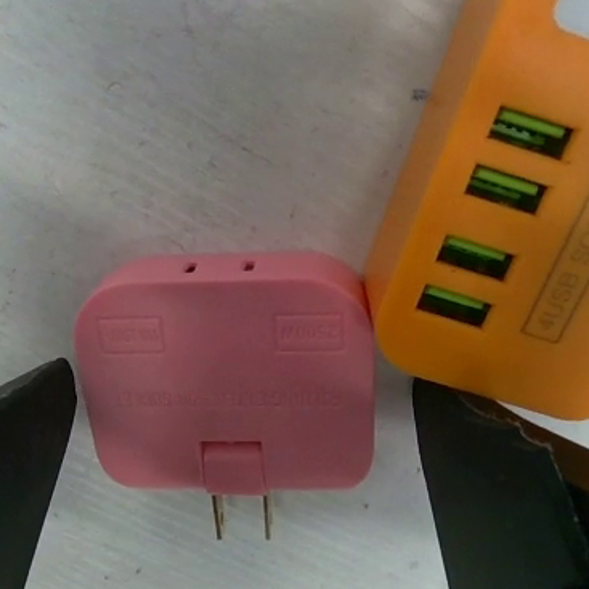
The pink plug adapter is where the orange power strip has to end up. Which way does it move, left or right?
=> Left.
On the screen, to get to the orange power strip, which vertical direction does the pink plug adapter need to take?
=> Up.
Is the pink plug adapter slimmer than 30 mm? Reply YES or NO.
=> NO.
